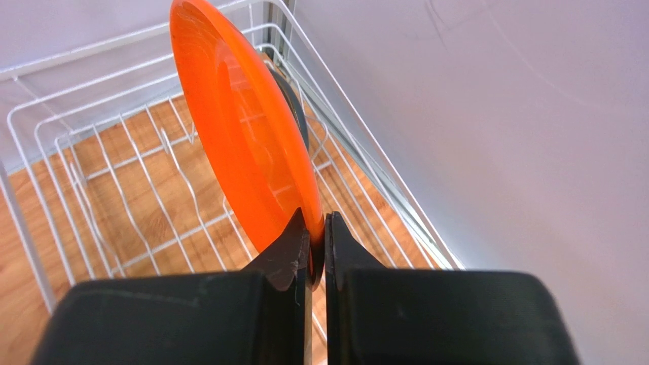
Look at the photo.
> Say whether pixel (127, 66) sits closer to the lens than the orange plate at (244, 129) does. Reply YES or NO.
NO.
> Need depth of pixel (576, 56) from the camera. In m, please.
0.224 m.
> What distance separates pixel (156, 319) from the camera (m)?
0.032 m.
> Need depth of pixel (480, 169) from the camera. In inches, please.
13.3 in.
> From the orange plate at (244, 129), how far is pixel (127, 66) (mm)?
259 mm.
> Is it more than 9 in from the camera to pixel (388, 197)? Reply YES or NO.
YES.
